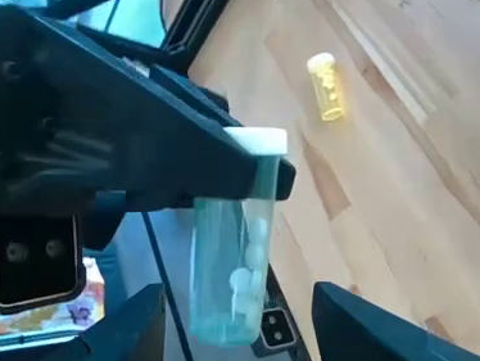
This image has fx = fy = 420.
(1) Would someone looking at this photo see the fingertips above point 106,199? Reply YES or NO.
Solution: NO
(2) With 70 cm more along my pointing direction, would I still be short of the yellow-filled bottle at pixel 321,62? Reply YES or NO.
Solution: NO
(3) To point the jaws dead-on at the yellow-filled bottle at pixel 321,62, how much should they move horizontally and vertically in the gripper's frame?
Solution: 10.7 cm to the right; 6.6 cm up
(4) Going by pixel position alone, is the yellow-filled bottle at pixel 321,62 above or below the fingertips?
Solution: above
